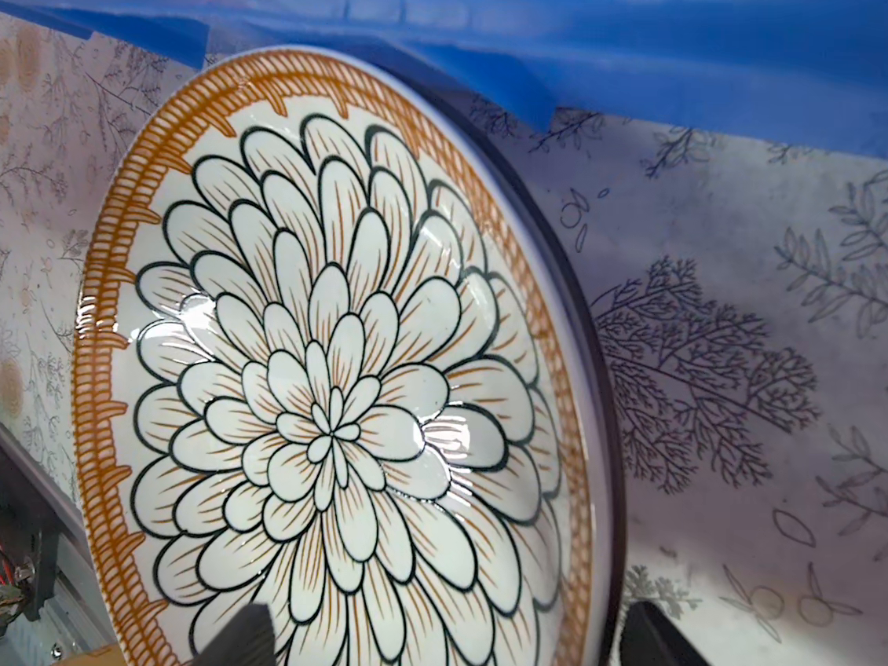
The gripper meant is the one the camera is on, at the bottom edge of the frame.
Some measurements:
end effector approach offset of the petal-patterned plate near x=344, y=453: 7.3 centimetres
